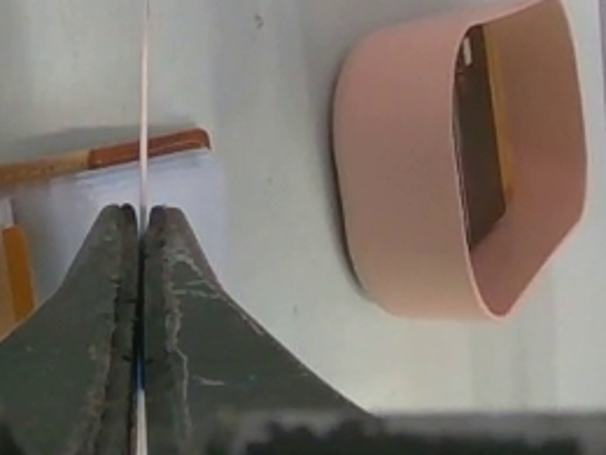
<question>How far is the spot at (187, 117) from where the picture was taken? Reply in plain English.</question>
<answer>That's 258 mm.</answer>
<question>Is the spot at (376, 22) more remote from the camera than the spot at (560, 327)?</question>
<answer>no</answer>
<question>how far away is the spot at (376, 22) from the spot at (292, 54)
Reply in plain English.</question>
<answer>Just about 75 mm.</answer>
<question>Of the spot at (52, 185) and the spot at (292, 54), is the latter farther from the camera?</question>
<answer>yes</answer>
